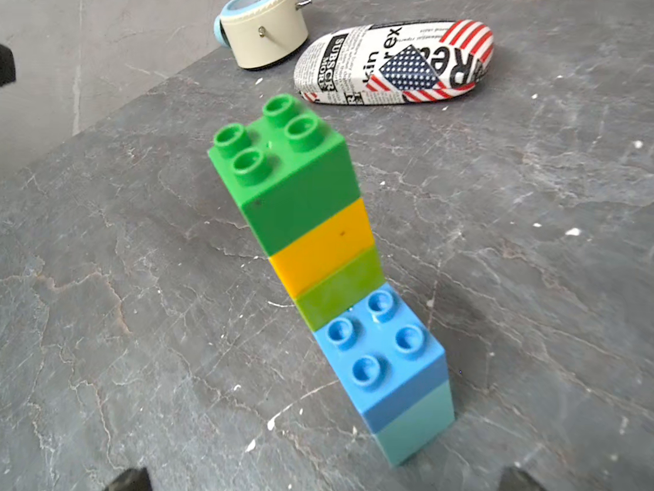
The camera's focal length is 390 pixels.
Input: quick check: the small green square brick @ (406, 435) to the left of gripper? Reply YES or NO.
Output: NO
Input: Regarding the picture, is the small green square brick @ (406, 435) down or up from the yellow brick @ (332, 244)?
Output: down
